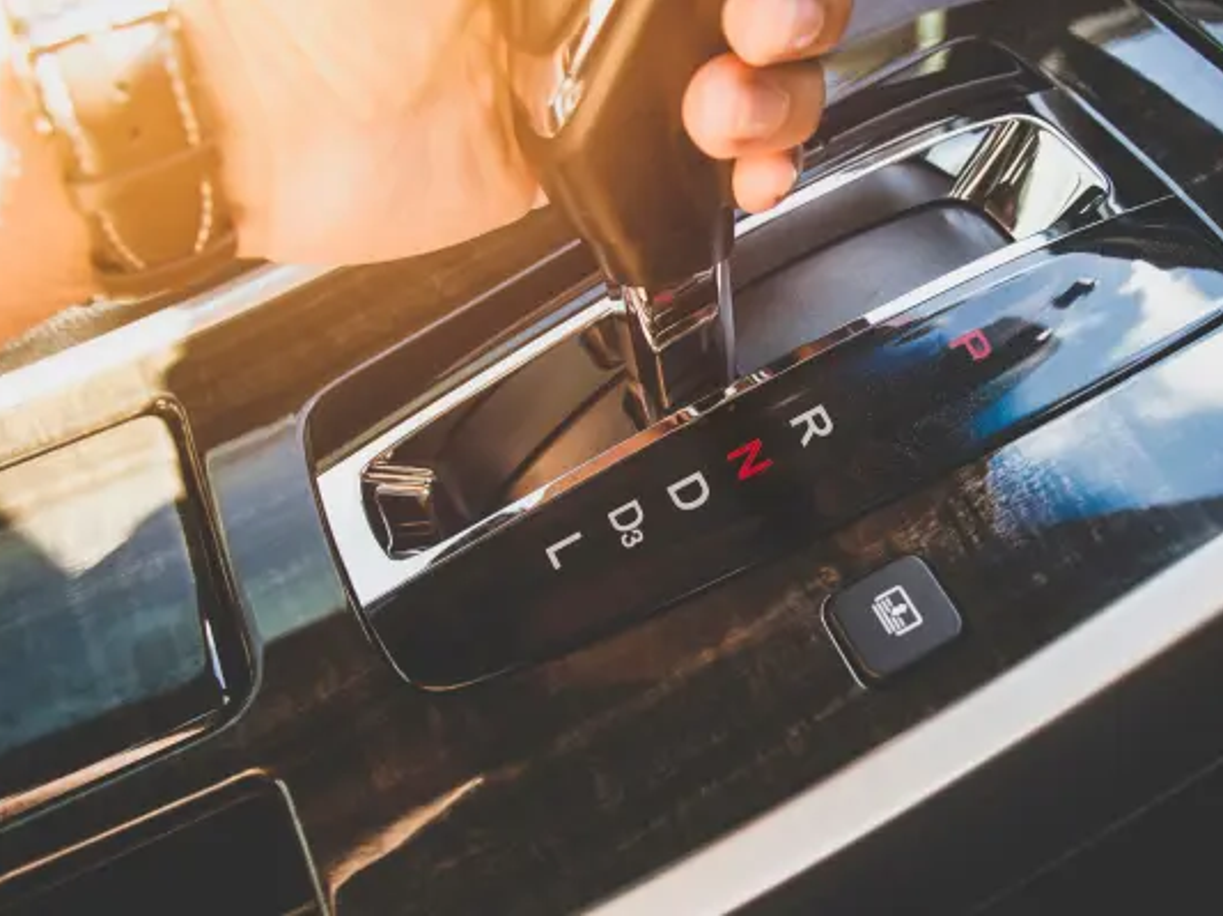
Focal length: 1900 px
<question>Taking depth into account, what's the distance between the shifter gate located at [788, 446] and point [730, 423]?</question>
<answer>Just about 1.3 centimeters.</answer>
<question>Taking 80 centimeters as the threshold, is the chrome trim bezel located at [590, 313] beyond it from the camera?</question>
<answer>Nope.</answer>
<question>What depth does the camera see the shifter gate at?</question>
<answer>It's about 39.5 centimeters away.</answer>
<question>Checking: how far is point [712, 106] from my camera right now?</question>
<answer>That's 36.2 centimeters.</answer>
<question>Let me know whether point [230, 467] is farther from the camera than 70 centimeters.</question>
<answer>Nope.</answer>
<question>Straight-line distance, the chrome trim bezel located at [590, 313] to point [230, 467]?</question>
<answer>Roughly 8.3 centimeters in a straight line.</answer>
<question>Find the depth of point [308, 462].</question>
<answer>Depth: 40.0 centimeters.</answer>
